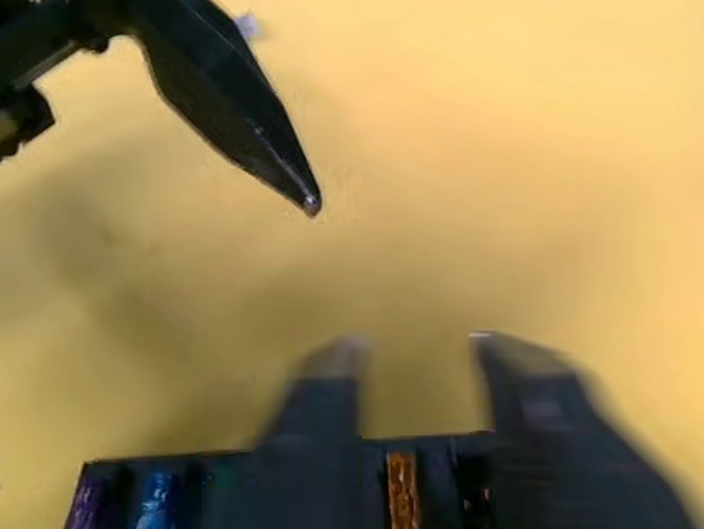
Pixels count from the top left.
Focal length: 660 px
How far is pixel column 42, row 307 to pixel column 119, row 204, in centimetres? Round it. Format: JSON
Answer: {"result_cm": 5}
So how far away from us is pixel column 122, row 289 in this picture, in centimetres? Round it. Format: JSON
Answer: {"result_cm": 21}
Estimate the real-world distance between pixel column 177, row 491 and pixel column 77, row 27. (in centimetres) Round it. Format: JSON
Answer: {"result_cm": 11}
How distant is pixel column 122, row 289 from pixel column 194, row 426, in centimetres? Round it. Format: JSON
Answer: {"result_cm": 6}
